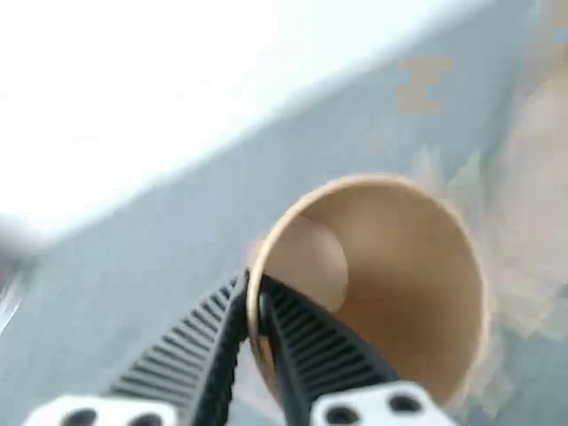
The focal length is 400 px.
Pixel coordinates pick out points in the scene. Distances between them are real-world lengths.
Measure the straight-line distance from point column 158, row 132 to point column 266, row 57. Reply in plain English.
Just about 16.3 cm.
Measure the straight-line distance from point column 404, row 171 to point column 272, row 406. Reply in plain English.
Just about 26.9 cm.
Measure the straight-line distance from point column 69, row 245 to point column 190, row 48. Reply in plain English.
Just about 29.6 cm.
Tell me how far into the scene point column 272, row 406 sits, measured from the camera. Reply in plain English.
That's 35.0 cm.
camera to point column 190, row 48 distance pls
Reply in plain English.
Point column 190, row 48 sits about 43.5 cm away.
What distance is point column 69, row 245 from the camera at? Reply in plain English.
Looks like 52.3 cm.
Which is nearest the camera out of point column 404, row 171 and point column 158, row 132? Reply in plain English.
That would be point column 404, row 171.
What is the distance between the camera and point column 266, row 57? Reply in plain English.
About 47.3 cm.
